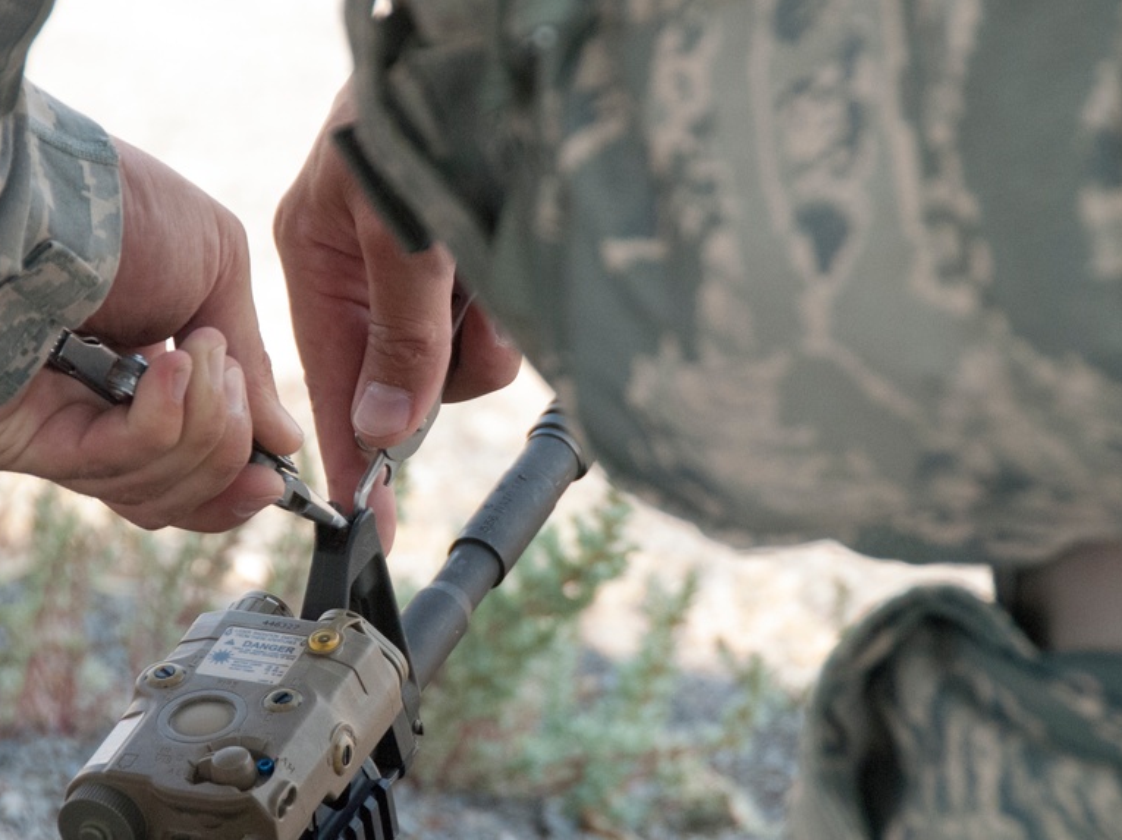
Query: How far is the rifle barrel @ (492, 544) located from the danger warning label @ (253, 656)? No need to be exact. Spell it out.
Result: Four inches.
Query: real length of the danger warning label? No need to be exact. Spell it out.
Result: One inch.
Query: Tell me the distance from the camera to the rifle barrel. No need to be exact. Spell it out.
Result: Twenty-eight inches.
